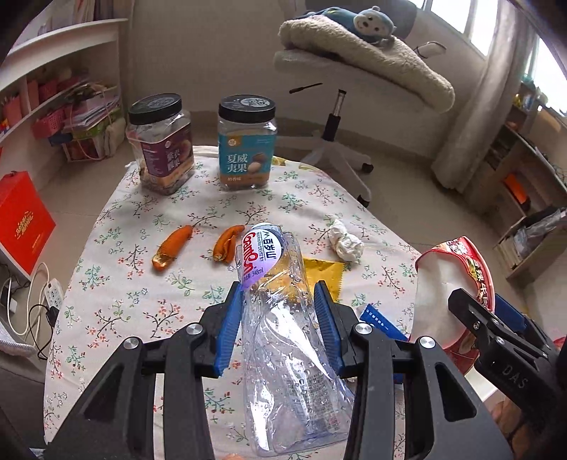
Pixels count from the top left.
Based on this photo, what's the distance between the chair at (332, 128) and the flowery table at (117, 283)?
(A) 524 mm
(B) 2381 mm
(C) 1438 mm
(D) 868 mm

D

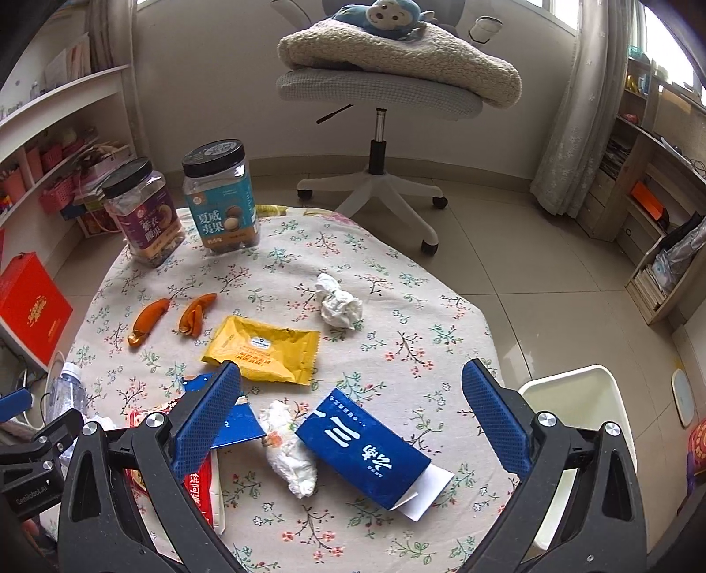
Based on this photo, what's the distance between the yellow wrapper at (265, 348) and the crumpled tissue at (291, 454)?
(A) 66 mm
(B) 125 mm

B

